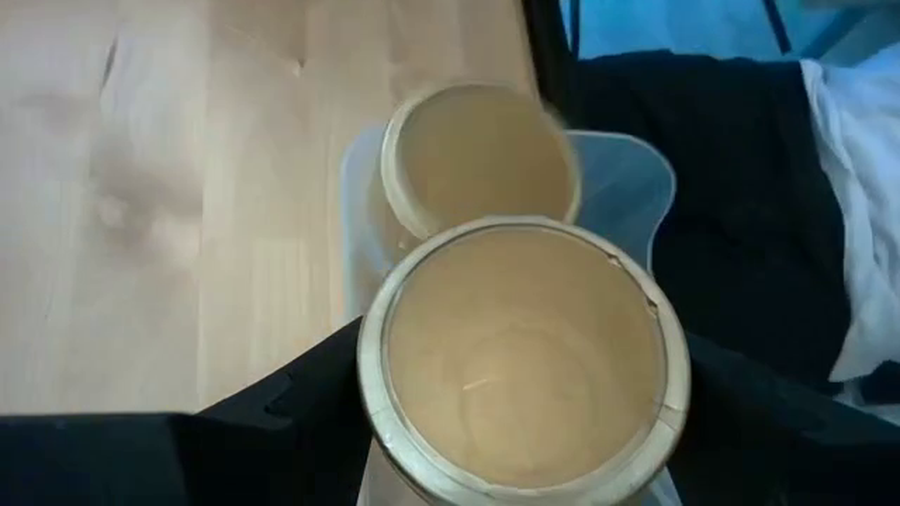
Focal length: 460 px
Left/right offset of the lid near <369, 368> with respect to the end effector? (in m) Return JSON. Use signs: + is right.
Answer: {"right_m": -0.024}
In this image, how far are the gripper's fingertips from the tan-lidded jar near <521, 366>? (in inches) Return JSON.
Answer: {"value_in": 1.1}
